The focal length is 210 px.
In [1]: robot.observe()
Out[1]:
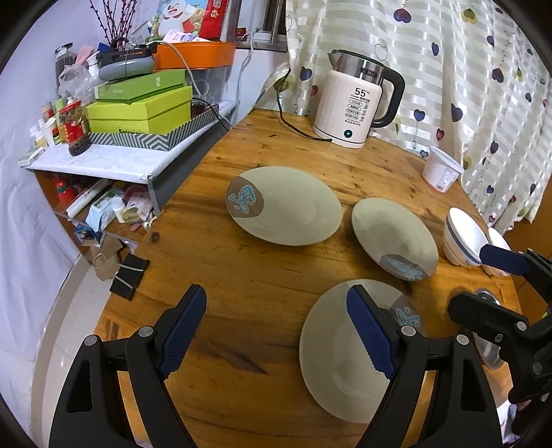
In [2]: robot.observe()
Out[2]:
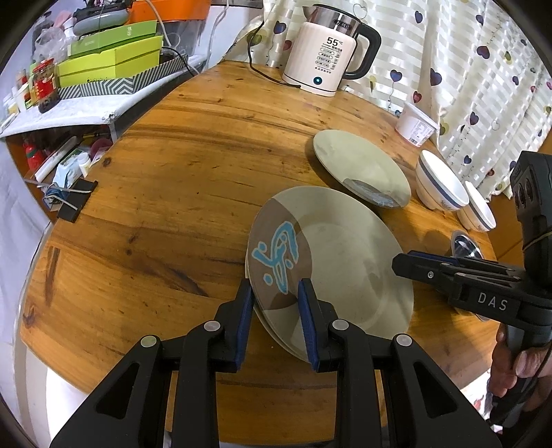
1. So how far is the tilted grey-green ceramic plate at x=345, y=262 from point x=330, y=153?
I get 14.9 cm.
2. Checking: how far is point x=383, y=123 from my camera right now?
Approximately 45.1 cm.
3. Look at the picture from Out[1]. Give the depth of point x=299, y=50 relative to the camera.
Estimated at 41.0 cm.
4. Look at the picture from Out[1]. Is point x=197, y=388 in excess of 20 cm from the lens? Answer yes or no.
No
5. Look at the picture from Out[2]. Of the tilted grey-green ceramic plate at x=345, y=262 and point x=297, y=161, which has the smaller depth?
The tilted grey-green ceramic plate at x=345, y=262.
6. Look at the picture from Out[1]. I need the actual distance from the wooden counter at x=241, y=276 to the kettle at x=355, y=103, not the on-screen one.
~43.5 cm
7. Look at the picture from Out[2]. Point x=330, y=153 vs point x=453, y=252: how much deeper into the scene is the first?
7.4 cm, approximately.
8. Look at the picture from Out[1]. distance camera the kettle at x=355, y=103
It's roughly 39.0 cm from the lens.
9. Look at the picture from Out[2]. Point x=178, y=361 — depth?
Depth: 6.2 cm.
